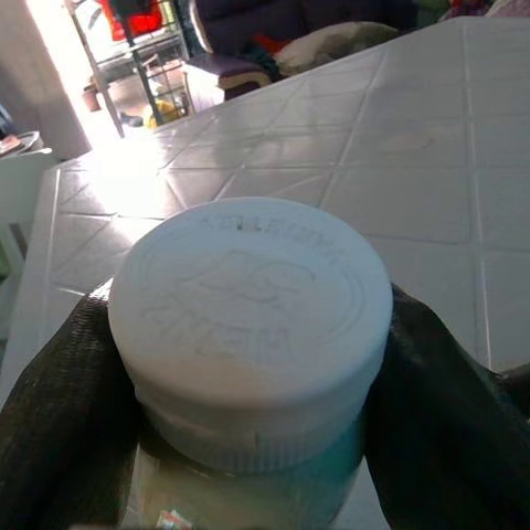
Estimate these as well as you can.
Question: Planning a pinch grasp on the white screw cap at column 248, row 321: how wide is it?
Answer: About 39 millimetres

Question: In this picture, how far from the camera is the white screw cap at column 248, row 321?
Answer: About 59 millimetres

